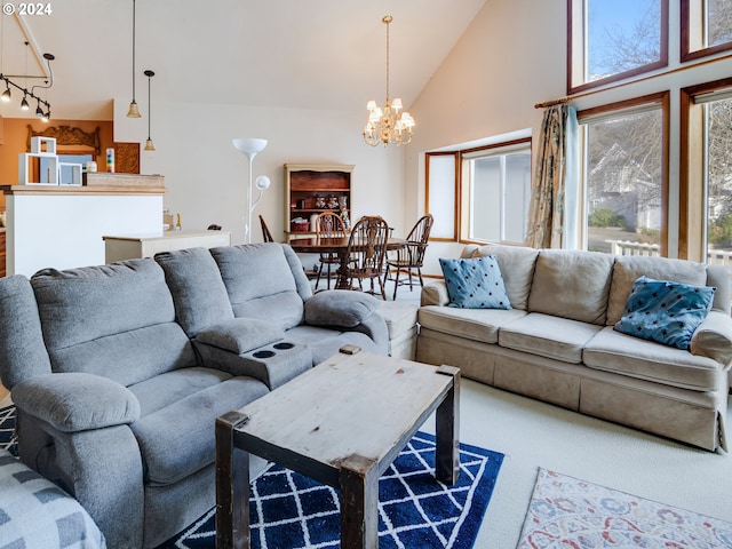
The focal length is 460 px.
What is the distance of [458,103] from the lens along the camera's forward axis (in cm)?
630

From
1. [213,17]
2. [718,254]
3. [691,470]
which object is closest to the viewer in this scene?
[691,470]

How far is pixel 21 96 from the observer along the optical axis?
6.69 m

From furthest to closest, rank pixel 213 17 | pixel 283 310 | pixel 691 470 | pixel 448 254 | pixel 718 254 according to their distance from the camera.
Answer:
pixel 448 254, pixel 213 17, pixel 718 254, pixel 283 310, pixel 691 470

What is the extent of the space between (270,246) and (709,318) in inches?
105

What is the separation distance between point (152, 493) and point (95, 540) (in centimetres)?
23

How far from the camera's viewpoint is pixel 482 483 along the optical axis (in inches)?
79.4

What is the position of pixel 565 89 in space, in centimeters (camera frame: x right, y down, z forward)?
(204, -189, 468)

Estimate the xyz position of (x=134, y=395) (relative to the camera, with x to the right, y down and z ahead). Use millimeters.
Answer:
(-901, 470, 1781)

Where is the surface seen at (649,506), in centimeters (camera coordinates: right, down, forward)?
(115, 94, 186)

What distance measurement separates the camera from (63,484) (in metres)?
1.49

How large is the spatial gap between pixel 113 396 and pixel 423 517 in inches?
48.5

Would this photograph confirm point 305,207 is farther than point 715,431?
Yes

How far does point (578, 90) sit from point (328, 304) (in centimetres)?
349

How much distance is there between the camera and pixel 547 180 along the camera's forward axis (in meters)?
4.71

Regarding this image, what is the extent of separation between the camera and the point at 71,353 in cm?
183

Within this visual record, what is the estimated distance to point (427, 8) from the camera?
5.67m

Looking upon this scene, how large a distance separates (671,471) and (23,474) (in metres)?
2.57

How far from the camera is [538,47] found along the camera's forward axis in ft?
16.3

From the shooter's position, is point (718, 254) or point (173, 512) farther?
point (718, 254)

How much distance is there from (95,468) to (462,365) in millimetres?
2345

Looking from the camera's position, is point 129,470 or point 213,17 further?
point 213,17

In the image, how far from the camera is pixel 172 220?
637 centimetres
